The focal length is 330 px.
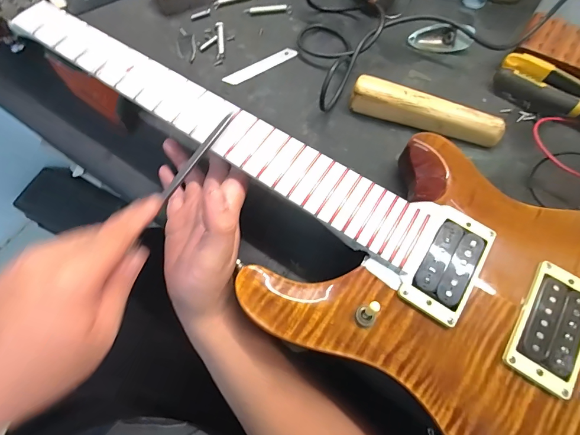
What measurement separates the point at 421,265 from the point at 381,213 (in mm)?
88

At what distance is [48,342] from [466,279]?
0.960ft

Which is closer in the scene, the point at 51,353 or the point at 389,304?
the point at 51,353

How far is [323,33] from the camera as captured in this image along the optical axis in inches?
17.60

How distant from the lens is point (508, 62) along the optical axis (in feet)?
1.359

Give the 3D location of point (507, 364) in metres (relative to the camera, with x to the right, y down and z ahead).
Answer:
(0.158, 0.107, 0.245)

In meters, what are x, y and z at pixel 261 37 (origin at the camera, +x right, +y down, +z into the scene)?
(-0.040, -0.247, 0.453)

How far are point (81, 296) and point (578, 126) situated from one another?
0.533 metres

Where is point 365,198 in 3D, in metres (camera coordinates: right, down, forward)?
(0.081, -0.020, 0.358)

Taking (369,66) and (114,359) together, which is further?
(114,359)

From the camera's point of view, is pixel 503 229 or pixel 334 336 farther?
pixel 503 229

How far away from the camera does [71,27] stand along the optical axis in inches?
14.01

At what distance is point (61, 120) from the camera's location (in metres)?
0.378

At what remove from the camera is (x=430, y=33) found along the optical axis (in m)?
0.445

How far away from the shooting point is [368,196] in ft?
1.178

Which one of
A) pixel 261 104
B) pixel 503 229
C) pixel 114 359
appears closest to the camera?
pixel 503 229

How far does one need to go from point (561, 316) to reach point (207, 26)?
0.512 metres

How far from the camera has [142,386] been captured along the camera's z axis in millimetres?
509

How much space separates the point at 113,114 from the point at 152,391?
417 mm

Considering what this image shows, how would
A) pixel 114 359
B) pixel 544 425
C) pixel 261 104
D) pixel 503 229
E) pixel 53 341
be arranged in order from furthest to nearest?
pixel 114 359, pixel 261 104, pixel 503 229, pixel 544 425, pixel 53 341

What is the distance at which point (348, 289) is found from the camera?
10.49 inches

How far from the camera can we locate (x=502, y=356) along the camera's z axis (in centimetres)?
24.7
